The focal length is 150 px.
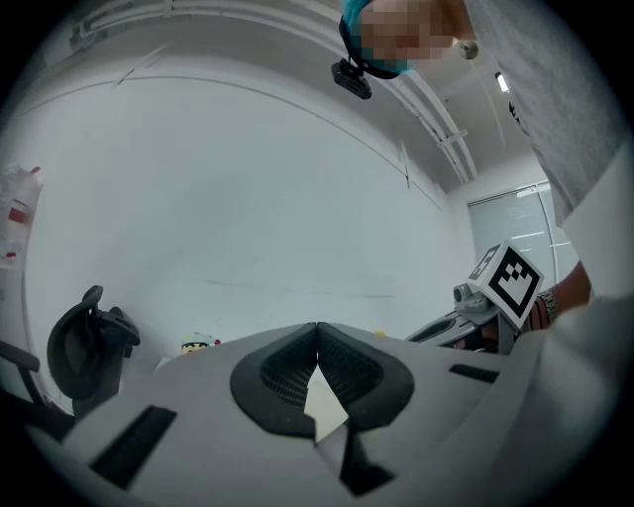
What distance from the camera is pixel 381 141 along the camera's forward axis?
115.4 cm

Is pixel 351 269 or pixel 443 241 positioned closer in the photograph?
pixel 351 269

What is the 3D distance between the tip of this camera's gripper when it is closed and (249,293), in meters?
0.500

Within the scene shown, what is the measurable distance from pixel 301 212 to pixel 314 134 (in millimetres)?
534

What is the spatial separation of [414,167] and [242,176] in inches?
69.96

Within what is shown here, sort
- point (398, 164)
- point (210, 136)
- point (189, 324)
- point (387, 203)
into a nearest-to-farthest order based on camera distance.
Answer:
point (189, 324), point (210, 136), point (387, 203), point (398, 164)

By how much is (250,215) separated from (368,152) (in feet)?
3.208

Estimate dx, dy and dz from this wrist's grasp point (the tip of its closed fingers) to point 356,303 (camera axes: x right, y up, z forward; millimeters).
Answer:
(202, -226, 647)

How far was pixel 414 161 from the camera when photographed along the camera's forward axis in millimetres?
1435

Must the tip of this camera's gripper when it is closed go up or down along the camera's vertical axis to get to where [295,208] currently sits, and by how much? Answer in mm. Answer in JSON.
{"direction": "up", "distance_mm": 247}

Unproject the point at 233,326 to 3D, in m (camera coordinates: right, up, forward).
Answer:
(-0.309, -0.278, 0.477)

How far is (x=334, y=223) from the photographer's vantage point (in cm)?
74.5

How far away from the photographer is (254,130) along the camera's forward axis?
0.588 m

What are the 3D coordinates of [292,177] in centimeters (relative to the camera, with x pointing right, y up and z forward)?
(-11.4, 35.1, 66.2)

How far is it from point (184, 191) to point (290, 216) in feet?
1.467

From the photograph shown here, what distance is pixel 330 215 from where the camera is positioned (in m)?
0.738

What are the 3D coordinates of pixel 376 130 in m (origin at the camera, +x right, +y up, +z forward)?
(0.586, 1.184, 1.161)

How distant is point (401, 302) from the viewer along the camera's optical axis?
0.956m

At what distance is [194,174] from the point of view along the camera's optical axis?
460mm

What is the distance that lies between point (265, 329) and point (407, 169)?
172.8cm

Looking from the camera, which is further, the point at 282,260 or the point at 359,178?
the point at 359,178

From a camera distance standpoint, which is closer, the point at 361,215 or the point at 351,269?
the point at 351,269

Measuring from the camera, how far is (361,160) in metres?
0.917

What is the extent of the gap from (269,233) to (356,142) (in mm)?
930

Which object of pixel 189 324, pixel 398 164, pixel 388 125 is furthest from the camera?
pixel 388 125

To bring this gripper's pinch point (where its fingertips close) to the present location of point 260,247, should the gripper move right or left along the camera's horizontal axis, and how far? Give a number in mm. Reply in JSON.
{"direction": "left", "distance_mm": 230}

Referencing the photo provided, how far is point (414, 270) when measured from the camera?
3.536ft
